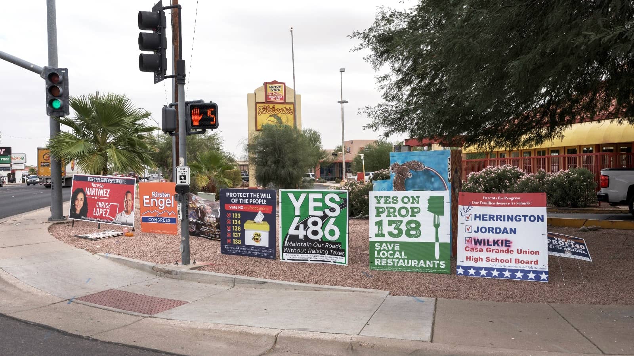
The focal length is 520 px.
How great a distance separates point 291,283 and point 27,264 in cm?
525

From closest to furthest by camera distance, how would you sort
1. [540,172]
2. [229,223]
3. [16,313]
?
[16,313] → [229,223] → [540,172]

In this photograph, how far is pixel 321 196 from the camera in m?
9.13

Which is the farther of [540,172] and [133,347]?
[540,172]

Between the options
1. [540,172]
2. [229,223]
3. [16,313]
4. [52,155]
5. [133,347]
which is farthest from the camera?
[540,172]

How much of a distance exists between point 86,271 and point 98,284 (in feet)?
3.65

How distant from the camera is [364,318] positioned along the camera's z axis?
20.5ft

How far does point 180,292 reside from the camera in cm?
782

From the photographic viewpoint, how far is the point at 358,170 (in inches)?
2906

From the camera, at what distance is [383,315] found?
20.8 feet

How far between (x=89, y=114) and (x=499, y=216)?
43.7ft

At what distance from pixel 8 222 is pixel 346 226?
40.9ft

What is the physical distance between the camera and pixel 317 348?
543 centimetres

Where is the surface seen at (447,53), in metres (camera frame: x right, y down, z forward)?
(2.08, -1.98, 8.27)

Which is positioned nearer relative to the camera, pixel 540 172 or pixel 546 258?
pixel 546 258

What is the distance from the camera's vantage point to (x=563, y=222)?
13070 mm

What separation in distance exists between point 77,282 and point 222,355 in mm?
4273

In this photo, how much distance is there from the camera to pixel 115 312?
6816 millimetres

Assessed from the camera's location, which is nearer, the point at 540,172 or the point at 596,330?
the point at 596,330

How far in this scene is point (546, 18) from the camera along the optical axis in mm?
7113

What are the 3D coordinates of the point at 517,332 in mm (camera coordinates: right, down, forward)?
(2174, 1680, 5645)

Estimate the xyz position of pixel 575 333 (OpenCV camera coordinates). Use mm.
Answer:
(2773, 1673, 5590)

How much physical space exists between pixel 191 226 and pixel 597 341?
9.30 meters
